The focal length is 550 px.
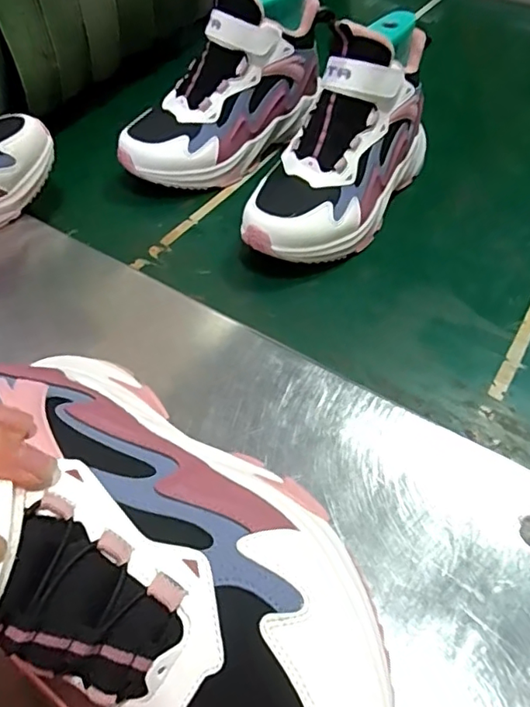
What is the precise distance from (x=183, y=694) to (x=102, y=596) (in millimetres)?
45

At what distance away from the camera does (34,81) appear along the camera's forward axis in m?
0.56

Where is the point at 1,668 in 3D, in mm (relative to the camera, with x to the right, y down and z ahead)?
(-231, 276, 492)

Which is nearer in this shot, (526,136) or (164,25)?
(164,25)

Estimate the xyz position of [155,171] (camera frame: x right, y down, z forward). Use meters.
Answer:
(-0.106, -0.177, 0.534)

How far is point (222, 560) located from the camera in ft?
0.68

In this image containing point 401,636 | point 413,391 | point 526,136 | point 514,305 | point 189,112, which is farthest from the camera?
point 526,136

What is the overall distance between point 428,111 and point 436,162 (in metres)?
0.10

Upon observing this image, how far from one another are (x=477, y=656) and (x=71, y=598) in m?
0.19

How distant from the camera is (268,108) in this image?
1.840 ft

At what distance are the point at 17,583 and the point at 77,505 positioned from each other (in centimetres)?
3.2

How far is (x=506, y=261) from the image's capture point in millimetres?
476

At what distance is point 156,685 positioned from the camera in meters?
0.20

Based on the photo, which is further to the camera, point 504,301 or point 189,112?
point 189,112

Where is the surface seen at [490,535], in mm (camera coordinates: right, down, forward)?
(121, 98, 299)

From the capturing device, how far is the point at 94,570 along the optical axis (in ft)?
0.65

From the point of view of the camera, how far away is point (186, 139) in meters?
0.53

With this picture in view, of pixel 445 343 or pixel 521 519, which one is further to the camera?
pixel 445 343

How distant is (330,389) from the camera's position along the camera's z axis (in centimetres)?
35.7

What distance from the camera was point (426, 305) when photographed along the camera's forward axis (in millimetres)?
449

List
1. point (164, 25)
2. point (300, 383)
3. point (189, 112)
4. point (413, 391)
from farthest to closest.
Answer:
1. point (164, 25)
2. point (189, 112)
3. point (413, 391)
4. point (300, 383)

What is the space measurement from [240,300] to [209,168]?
0.16 m

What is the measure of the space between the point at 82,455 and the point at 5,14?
490 mm
